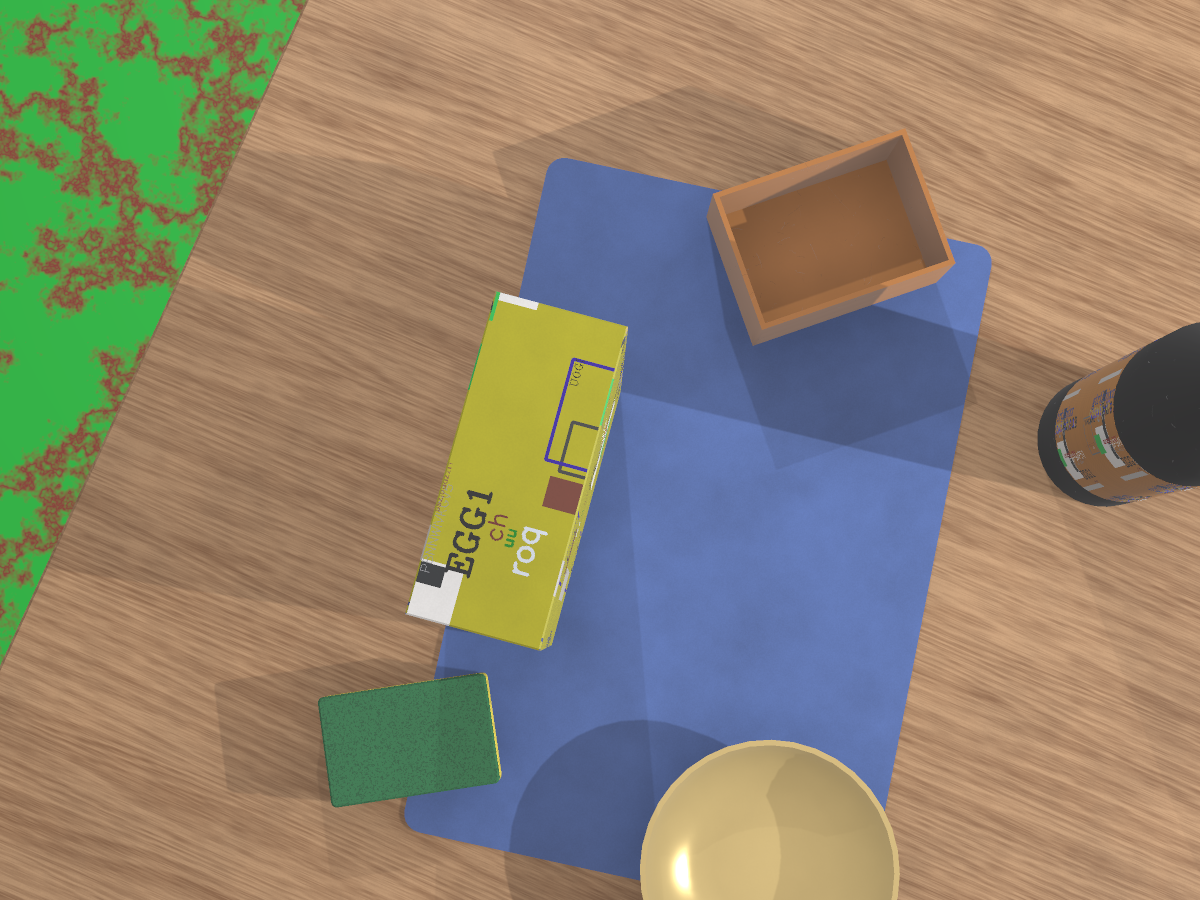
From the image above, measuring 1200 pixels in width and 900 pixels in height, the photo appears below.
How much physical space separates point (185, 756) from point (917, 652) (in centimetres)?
41.9

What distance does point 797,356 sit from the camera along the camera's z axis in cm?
102.6

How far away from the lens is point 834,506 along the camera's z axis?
1018 millimetres

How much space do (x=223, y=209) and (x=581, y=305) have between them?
21.6 centimetres

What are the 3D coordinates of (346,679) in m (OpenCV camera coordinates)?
(-0.144, 0.130, 1.008)

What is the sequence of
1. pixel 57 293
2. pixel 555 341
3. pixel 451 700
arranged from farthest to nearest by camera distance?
pixel 57 293 → pixel 451 700 → pixel 555 341

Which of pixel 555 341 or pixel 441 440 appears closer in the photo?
pixel 555 341

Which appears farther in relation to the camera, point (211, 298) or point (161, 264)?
point (161, 264)

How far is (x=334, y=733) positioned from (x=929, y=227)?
0.434 m

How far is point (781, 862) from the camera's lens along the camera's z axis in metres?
0.994

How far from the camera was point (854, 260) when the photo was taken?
3.375 feet

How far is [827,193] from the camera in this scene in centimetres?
103.2

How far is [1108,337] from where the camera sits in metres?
1.029

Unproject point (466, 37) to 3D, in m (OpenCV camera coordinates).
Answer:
(-0.079, -0.243, 1.045)

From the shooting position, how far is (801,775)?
0.989 m

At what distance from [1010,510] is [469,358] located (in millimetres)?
323

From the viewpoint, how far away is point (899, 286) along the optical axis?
38.99 inches

